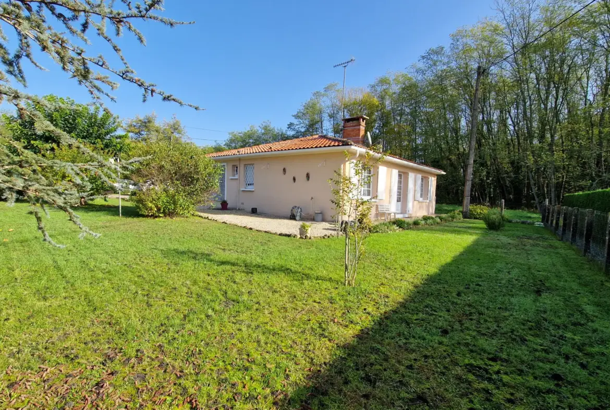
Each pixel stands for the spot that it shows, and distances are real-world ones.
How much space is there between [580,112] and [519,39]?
5.26 m

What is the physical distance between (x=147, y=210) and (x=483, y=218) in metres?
11.8

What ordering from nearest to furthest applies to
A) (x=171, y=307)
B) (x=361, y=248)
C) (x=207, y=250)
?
(x=171, y=307) < (x=361, y=248) < (x=207, y=250)

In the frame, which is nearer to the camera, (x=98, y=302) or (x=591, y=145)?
(x=98, y=302)

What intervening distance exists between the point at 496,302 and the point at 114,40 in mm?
4589

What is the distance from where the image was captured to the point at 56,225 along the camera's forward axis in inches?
277

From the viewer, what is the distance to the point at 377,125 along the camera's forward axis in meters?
27.1

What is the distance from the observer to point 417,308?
317 centimetres

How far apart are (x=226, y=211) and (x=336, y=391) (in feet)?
39.1

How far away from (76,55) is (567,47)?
2103cm

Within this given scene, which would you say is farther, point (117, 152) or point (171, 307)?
point (117, 152)

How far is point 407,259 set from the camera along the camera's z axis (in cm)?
539

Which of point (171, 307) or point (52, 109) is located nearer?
point (52, 109)

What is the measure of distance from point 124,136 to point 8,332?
19306mm

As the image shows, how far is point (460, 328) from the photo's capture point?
9.00 feet

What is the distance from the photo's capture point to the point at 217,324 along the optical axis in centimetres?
268

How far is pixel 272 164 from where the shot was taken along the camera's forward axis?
12219 millimetres

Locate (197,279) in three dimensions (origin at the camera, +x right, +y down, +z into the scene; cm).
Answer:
(-147, 101, 389)

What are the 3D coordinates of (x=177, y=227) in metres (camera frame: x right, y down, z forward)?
(-3.55, 0.62, 7.91)

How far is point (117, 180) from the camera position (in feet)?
6.80

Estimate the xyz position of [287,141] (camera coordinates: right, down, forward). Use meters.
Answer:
(-0.90, -3.15, 14.20)

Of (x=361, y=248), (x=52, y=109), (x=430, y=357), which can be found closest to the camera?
(x=52, y=109)

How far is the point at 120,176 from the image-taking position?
2.65 metres
